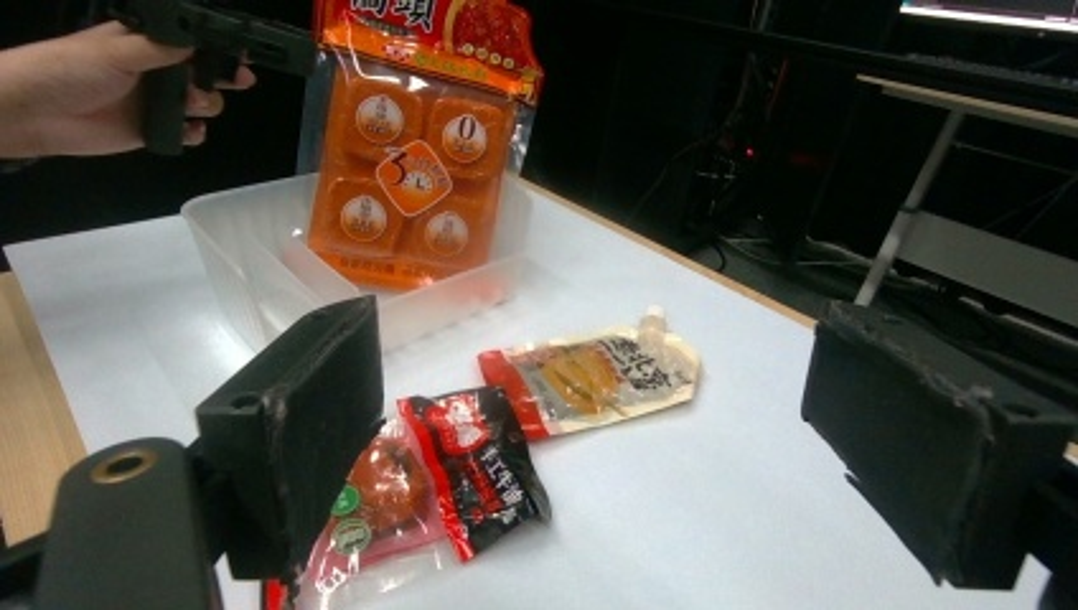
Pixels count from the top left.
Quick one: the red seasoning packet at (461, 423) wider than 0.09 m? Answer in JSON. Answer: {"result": false}
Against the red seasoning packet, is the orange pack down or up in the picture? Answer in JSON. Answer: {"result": "up"}
